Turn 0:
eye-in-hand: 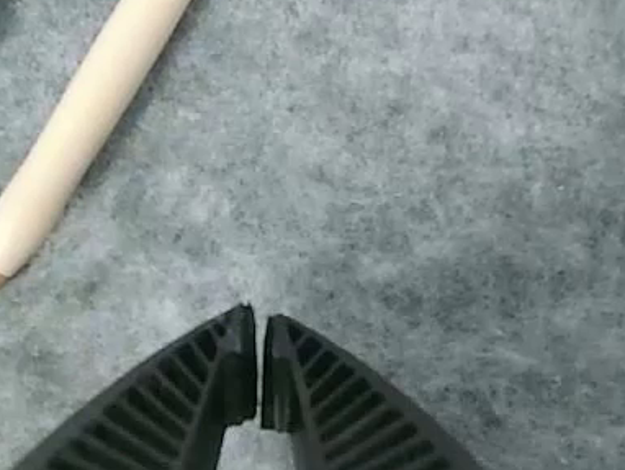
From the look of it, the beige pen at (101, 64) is 5.9 in from the camera.
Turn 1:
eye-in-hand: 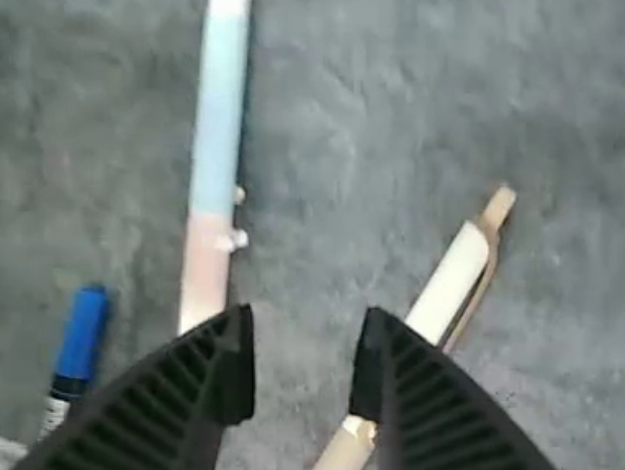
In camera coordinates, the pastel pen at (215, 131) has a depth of 8.1 in.
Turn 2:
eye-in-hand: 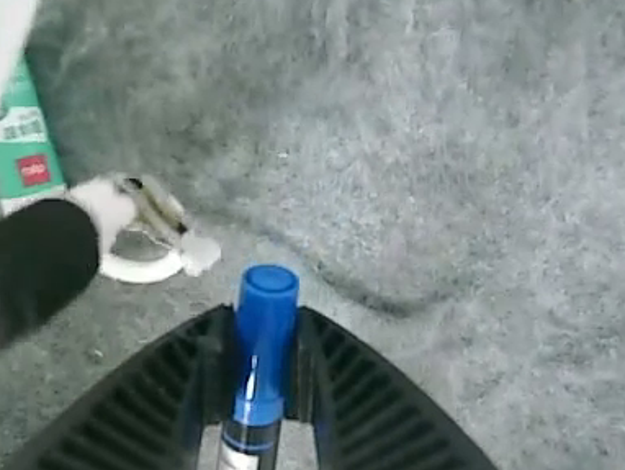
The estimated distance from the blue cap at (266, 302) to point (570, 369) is 6.3 in.
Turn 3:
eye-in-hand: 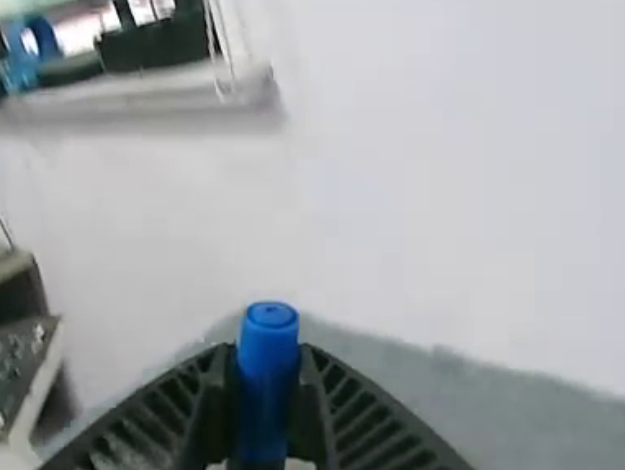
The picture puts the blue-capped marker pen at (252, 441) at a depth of 5.0 in.
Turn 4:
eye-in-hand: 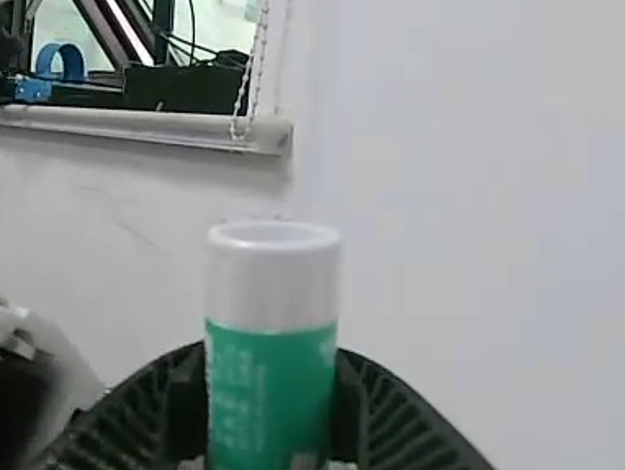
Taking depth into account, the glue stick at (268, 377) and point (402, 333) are 18.6 in apart.
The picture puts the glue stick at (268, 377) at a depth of 4.6 in.
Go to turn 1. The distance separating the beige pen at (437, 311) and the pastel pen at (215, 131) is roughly 3.1 in.
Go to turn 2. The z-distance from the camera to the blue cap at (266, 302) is 5.0 in.
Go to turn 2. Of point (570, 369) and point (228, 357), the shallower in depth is point (228, 357).
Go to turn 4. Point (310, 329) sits 4.6 in from the camera.
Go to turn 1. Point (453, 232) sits 8.0 in from the camera.
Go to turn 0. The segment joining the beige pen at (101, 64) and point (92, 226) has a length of 1.3 in.
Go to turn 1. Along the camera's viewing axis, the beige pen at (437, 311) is 7.8 in out.
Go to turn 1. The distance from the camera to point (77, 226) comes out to 8.7 in.
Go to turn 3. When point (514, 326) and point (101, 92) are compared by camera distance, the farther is point (101, 92).
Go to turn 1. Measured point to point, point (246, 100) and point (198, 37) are 1.0 in apart.
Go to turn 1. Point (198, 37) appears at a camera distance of 8.6 in.
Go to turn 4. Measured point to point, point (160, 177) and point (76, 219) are 8.0 in apart.
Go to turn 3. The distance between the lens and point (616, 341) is 22.0 in.
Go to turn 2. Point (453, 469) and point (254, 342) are 1.8 in apart.
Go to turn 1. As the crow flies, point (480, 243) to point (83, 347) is 4.5 in.
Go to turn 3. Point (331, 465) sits 3.8 in from the camera.
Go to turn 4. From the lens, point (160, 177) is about 32.5 in away.
